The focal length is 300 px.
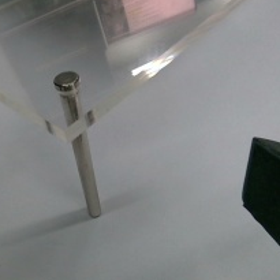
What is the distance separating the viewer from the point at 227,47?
0.714 ft

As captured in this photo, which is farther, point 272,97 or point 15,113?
point 272,97

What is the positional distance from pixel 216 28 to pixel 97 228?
173 mm

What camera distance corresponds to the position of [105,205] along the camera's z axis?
0.14 metres

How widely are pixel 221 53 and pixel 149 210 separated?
0.13 meters

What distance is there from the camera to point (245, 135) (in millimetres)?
173

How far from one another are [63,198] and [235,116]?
10.7 centimetres

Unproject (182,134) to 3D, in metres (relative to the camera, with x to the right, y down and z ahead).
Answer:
(0.022, -0.003, 0.167)

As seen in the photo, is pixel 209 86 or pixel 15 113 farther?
pixel 209 86

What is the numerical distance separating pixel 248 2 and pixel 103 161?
19.1 centimetres

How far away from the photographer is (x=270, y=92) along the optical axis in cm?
19.5

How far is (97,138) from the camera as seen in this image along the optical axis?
0.16 meters

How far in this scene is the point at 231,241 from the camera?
0.447ft

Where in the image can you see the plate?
(19, 47)

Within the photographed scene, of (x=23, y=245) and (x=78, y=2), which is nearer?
(x=23, y=245)

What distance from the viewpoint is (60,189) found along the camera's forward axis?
137mm

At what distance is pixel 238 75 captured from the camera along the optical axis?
7.92 inches

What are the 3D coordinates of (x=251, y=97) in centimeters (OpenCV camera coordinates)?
(6.5, -2.5, 19.1)
